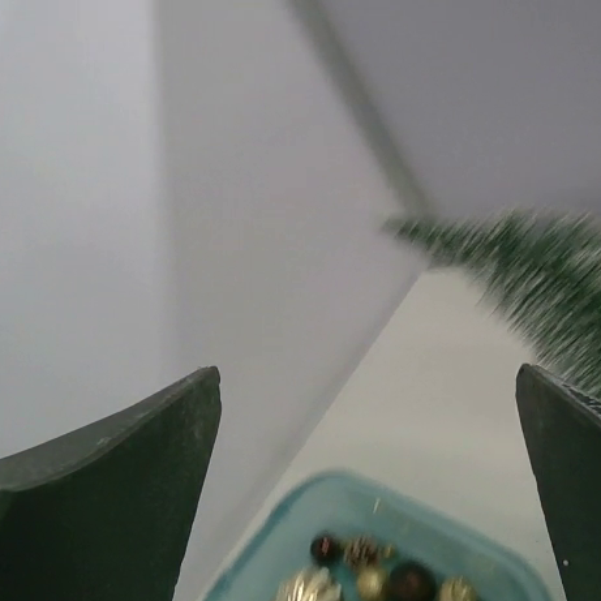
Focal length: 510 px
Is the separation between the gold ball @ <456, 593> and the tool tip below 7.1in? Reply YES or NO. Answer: NO.
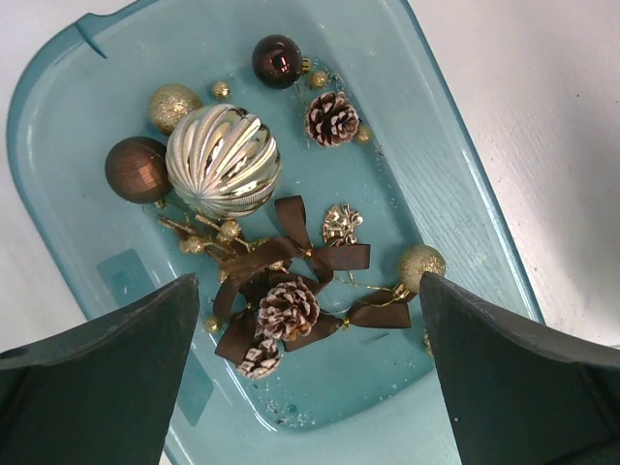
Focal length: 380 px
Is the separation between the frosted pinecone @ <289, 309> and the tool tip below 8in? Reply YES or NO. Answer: YES.
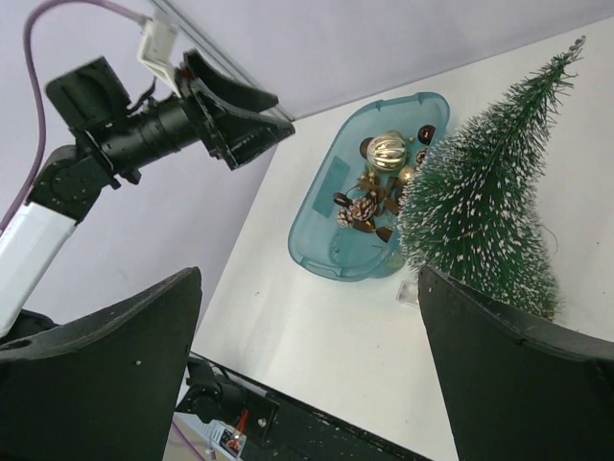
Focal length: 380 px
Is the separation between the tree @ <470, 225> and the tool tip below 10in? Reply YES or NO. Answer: YES.
